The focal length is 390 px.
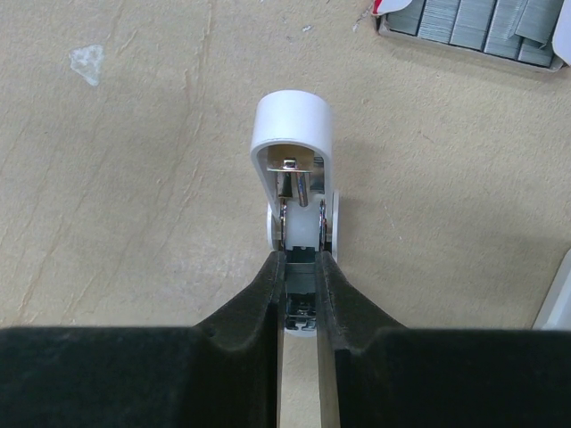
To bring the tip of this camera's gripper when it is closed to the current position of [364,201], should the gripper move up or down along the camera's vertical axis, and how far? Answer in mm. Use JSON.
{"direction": "up", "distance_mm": 23}

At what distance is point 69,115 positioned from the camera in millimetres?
181

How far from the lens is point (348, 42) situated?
16.0 cm

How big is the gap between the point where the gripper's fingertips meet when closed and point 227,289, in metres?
0.048

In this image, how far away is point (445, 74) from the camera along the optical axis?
0.511 feet

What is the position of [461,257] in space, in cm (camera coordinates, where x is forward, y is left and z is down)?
(16.4, -7.6, 1.9)

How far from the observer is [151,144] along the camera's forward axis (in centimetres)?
17.7

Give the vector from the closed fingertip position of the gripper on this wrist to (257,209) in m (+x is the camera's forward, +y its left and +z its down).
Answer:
(0.025, 0.018, -0.019)

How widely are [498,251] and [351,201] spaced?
0.067 meters

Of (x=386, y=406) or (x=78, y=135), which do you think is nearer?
(x=386, y=406)

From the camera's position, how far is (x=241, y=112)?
6.68 inches

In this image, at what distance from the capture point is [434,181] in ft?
0.529

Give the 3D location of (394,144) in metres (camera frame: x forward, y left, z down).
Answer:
(0.162, -0.046, -0.029)

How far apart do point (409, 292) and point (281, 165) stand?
0.317ft

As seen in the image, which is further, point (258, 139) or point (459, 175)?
point (459, 175)

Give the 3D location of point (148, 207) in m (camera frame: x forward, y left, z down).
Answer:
(0.181, 0.063, -0.003)

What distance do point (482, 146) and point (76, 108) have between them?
179 mm

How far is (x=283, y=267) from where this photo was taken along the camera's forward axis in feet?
0.415

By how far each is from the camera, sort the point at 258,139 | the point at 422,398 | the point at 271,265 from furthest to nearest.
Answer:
1. the point at 271,265
2. the point at 258,139
3. the point at 422,398

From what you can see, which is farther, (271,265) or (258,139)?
(271,265)

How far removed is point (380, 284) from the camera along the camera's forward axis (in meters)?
0.170

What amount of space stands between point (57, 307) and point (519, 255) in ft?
0.714

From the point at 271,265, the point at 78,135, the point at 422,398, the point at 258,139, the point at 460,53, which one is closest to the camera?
the point at 422,398

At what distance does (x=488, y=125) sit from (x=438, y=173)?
28mm

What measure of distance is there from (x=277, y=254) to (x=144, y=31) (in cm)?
11.5

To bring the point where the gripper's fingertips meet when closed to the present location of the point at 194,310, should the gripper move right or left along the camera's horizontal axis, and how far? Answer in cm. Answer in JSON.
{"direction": "left", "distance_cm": 4.9}

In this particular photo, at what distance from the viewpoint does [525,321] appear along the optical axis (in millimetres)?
163
